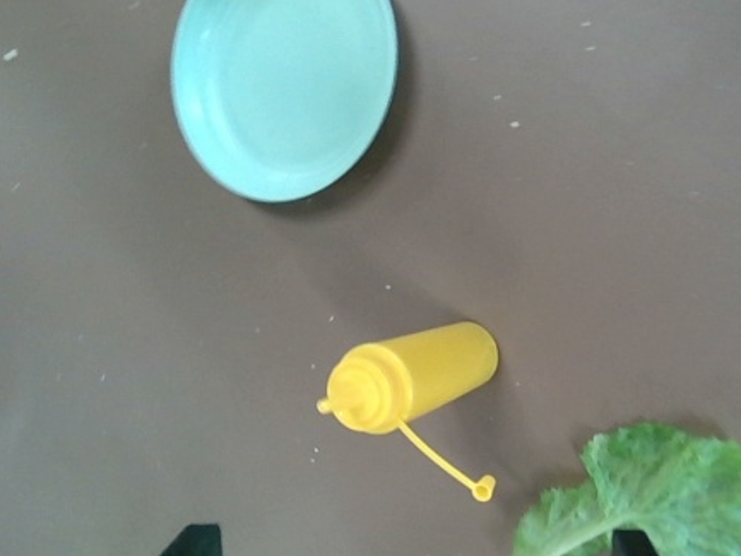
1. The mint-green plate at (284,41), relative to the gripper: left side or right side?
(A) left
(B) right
A
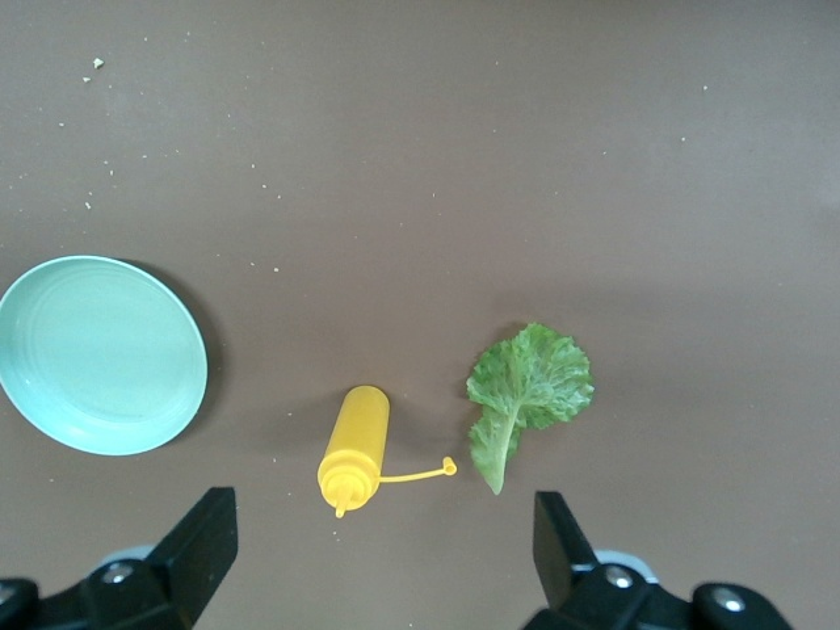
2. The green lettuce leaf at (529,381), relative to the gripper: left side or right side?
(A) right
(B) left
A
